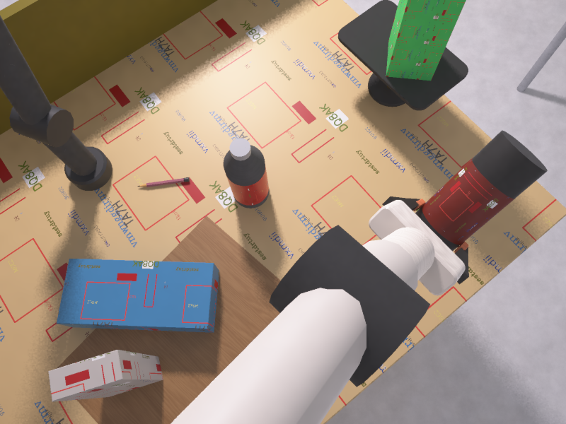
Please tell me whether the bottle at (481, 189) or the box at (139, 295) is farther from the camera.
The box.
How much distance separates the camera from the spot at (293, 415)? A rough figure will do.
~22 cm.
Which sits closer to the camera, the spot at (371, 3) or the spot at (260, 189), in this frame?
The spot at (260, 189).
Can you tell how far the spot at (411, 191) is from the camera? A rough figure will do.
~82 cm.
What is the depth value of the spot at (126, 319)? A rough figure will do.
~71 cm.
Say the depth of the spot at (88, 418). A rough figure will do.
~72 cm.
